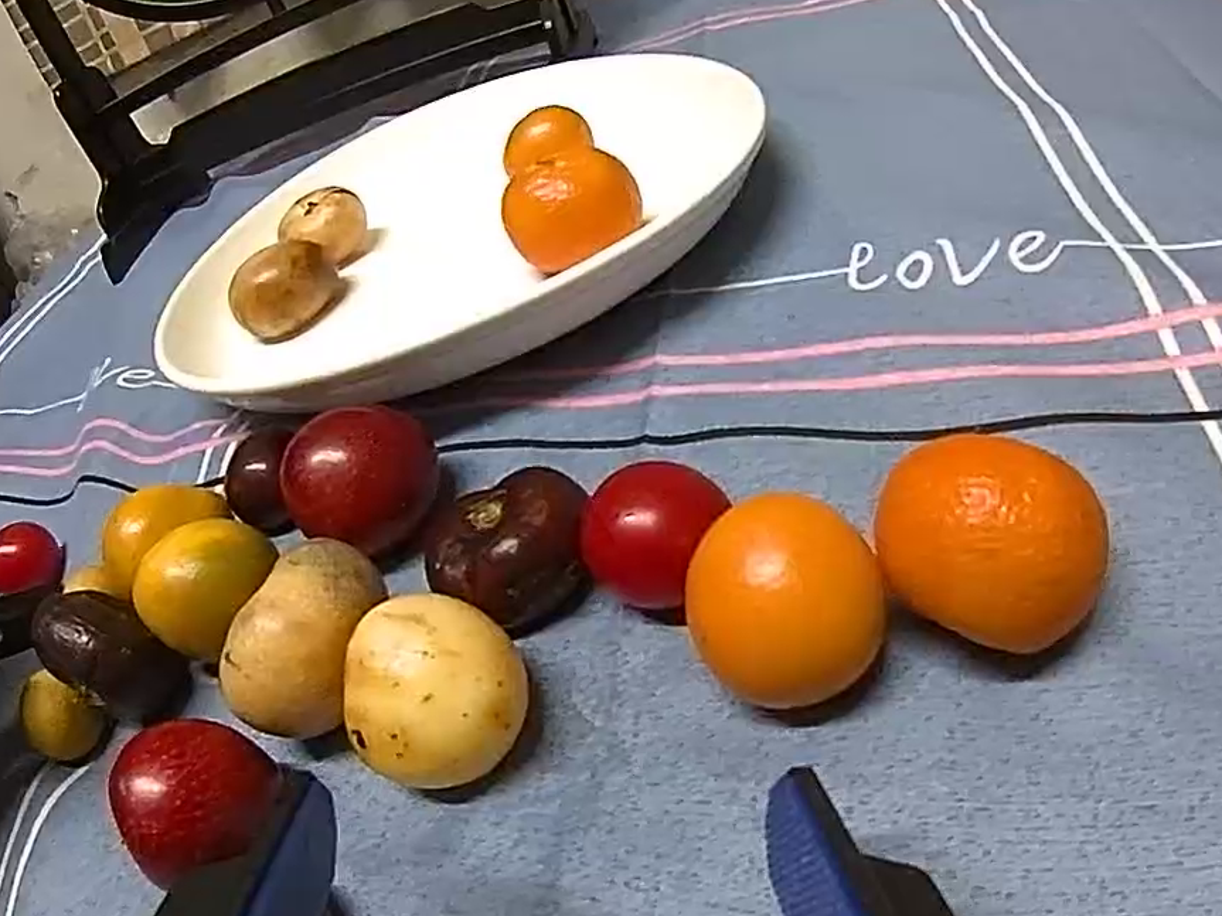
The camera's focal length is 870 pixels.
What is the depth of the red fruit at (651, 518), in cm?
18.3
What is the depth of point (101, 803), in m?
0.20
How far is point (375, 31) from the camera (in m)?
1.07
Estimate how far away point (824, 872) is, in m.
0.09
